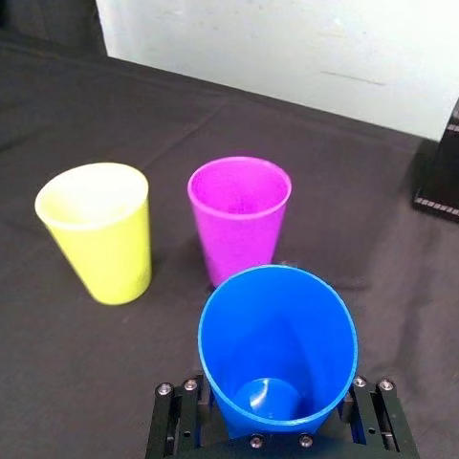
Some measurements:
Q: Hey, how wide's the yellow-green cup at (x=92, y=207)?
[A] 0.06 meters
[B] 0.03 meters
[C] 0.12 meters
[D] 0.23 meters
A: A
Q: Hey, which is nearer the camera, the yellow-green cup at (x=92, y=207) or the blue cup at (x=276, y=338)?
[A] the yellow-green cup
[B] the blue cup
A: B
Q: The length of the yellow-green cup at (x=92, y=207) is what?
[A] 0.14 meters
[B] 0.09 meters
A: B
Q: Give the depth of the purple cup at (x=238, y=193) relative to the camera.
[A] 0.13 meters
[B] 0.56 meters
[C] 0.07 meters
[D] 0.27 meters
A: D
